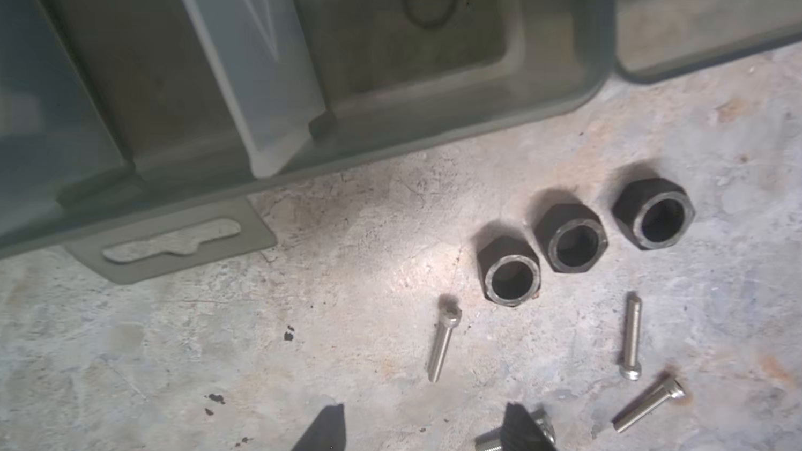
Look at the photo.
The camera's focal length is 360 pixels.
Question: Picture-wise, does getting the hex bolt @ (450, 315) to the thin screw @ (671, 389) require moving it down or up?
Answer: down

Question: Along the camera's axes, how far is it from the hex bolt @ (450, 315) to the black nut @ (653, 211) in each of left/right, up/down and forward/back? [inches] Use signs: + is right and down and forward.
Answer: (+2.8, -1.5, -0.5)

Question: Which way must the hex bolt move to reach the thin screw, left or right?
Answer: right

